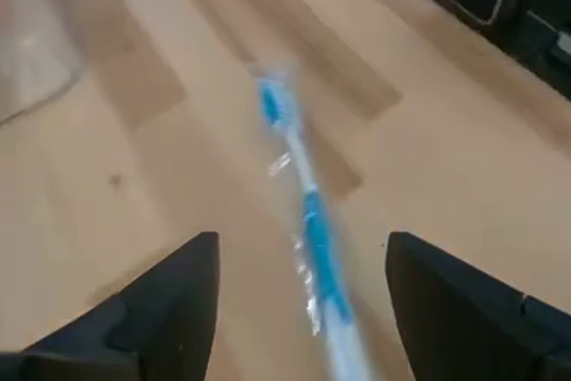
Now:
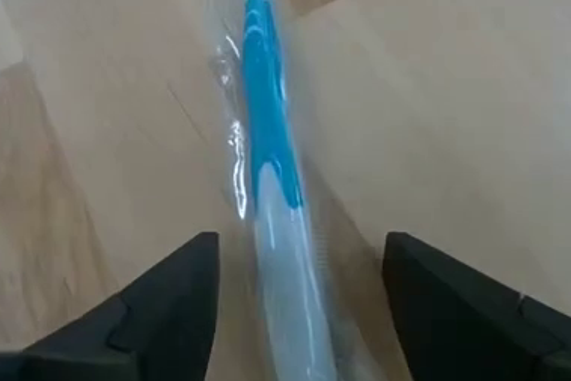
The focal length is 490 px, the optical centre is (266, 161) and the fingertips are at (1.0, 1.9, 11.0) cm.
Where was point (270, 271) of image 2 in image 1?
[338, 370]
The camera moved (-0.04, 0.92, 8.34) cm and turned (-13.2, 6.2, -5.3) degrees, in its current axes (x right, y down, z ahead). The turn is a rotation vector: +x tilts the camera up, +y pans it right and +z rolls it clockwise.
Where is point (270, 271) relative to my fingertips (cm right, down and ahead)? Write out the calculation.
In image 1: (338, 370)
Lens distortion: small
Corrected for the turn = (338, 370) rotated by (13.2, -6.2, 5.3) degrees = (268, 248)
Disparity in y = 248 − 271 = -23 px
Pixels from centre = 248 − 161 = 87 px
Depth = (focal length × move down − pixels from centre × move ahead) ÷ disparity = (490 × 0.92 − 87 × 8.34) ÷ (-23) = (450.8 − 725.58) ÷ (-23) = -274.78 ÷ (-23) = 11.9 cm
Right of the camera = (x − centre x) × depth ÷ focal length = (270 − 266) × 11.9 ÷ 490 = 0.1 cm
Down from the camera = (y − centre y) × depth ÷ focal length = (271 − 161) × 11.9 ÷ 490 = 2.7 cm
From the fingertips = (right, down, depth) − fingertips = (0.1, 2.7, 11.9) − (1.0, 1.9, 11.0) = (-0.9, 0.8, 0.9) cm
If I closed now, would that point be between the fingertips? maybe
